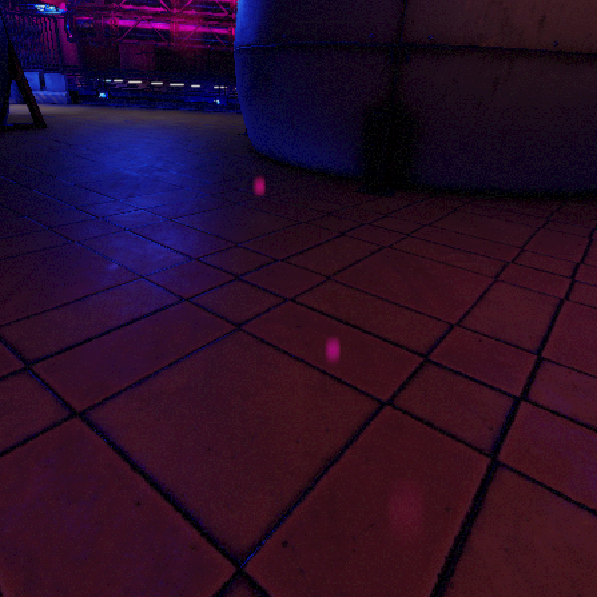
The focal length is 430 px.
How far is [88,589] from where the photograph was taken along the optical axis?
1184 millimetres

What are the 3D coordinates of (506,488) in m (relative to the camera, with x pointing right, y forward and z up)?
(0.72, 1.56, -0.64)

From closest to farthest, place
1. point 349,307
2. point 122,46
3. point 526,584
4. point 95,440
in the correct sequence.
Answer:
1. point 526,584
2. point 95,440
3. point 349,307
4. point 122,46

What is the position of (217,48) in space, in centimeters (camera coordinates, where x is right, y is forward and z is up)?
(-724, 3565, 2221)

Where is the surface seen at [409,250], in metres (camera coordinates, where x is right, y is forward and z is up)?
(0.93, 3.58, 0.42)

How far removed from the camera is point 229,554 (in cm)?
129

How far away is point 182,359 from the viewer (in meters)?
2.06

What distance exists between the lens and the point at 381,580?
4.15 feet

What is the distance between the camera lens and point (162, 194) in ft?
15.3

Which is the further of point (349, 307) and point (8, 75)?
point (8, 75)

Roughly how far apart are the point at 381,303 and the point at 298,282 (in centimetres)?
57

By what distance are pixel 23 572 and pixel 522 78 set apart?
5797 mm

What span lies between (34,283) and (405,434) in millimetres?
2317

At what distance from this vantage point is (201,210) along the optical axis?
13.8ft

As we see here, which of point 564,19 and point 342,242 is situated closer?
point 342,242

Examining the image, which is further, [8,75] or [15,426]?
[8,75]

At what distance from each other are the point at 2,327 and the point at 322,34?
4947 mm

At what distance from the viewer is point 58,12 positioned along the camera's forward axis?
37522 millimetres

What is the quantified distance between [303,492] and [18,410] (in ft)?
3.78

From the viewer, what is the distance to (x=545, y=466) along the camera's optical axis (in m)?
1.66

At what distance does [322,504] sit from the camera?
1453 mm

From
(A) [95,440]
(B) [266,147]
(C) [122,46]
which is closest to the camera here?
(A) [95,440]

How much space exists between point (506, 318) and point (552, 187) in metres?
4.11
